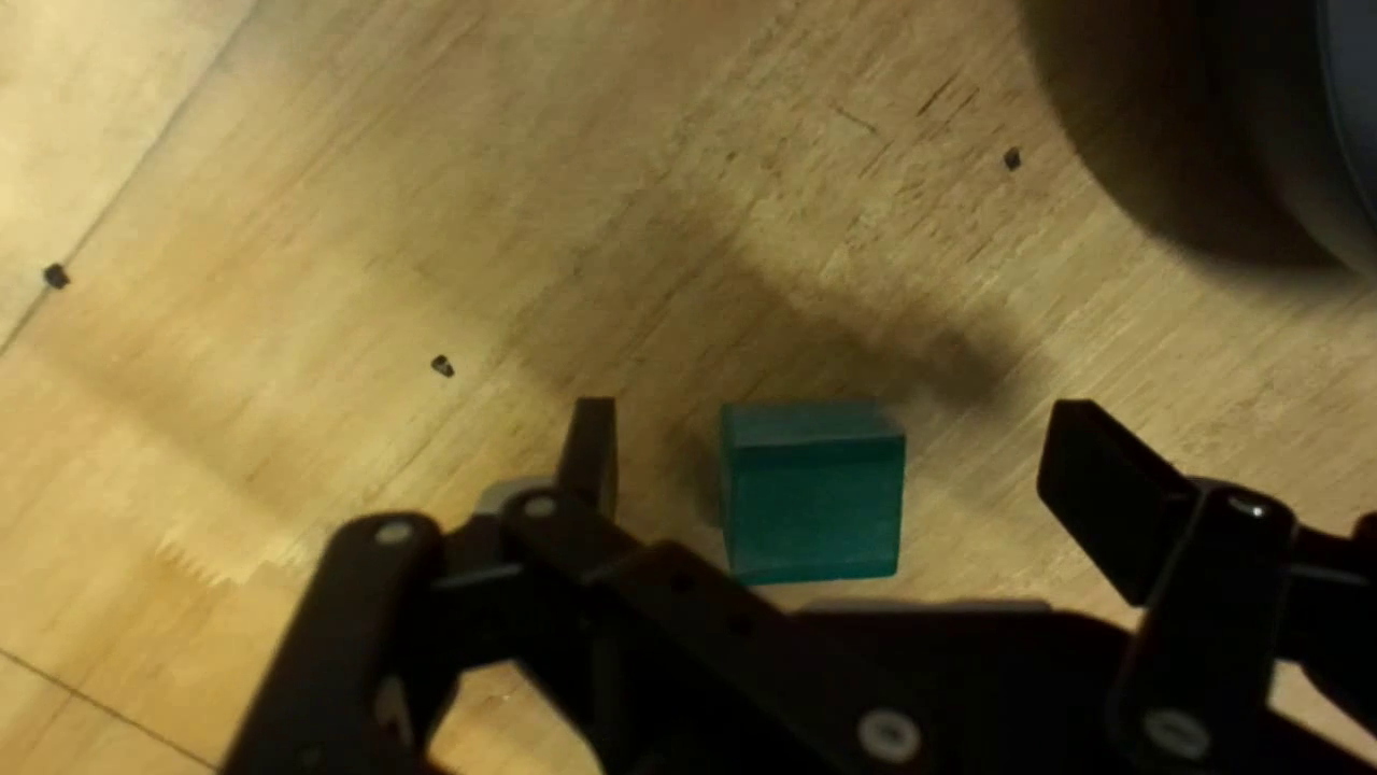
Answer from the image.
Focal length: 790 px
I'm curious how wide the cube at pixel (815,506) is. about 4.0 cm
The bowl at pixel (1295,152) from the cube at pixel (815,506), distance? about 11.3 cm
